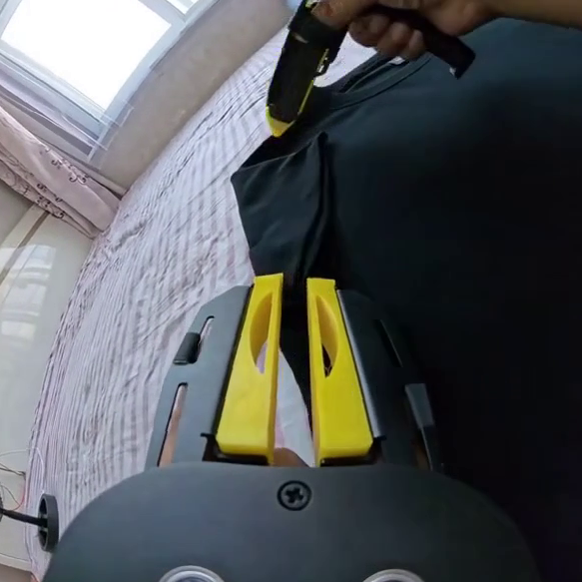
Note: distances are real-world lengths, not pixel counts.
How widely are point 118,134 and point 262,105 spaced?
1.883 meters

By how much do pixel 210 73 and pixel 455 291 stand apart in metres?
2.239

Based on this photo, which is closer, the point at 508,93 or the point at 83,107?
the point at 508,93

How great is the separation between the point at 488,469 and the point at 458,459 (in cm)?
1.9

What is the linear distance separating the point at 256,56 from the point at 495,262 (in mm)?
1759

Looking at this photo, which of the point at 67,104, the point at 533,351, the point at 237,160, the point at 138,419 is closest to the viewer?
the point at 533,351

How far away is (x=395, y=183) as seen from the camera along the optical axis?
24.0 centimetres

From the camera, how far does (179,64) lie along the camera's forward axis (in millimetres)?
1521

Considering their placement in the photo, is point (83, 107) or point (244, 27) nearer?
point (244, 27)

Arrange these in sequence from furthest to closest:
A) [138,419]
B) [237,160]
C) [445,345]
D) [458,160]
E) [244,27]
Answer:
[244,27]
[237,160]
[138,419]
[458,160]
[445,345]

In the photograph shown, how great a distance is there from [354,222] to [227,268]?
0.714ft

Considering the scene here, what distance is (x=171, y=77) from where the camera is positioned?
1576 millimetres

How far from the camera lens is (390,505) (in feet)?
0.150

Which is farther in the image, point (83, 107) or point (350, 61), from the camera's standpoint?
point (83, 107)

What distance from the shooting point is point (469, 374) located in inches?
5.67

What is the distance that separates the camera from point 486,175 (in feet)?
0.579

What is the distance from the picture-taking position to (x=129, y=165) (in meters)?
1.977

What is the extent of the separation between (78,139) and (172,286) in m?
2.343

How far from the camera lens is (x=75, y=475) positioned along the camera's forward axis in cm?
48.4

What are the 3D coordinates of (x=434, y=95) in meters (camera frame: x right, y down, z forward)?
(0.164, -0.218, 0.245)

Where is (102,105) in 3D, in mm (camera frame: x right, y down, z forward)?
(-1700, -1652, 1827)

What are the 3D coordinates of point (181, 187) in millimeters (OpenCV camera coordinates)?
(-352, -330, 818)

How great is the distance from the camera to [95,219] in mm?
1933
